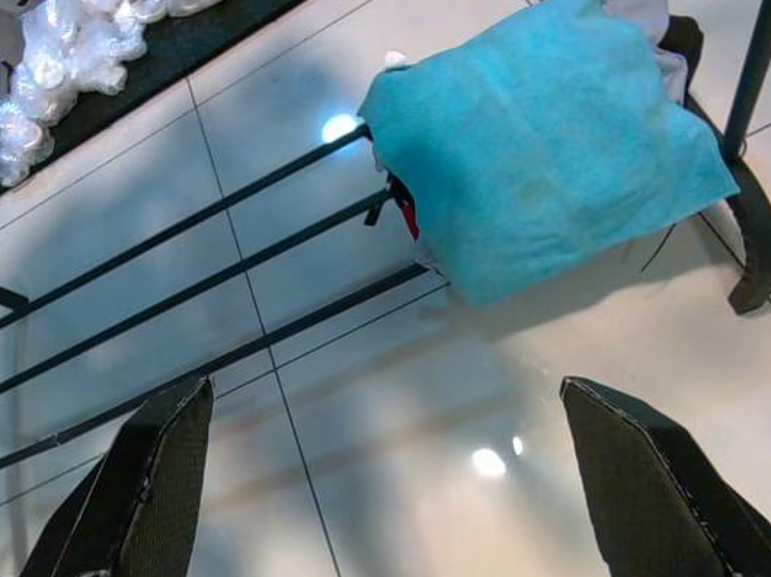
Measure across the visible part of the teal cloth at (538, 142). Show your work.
True span: about 25.5 cm
Opposite edges: (414, 199), (662, 87)
Span in pixels = sqrt((662 - 414)^2 + (199 - 87)^2) = 272 px
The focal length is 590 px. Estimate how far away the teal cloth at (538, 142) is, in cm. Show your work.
Depth = focal length * true span / span in pixels = 590 * 25.5 / 272 = 55.3 cm
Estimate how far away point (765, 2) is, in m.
0.41
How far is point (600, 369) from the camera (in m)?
0.65
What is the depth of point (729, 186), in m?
0.55
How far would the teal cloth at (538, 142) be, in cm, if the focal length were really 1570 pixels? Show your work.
Depth = focal length * true span / span in pixels = 1570 * 25.5 / 272 = 147.2 cm
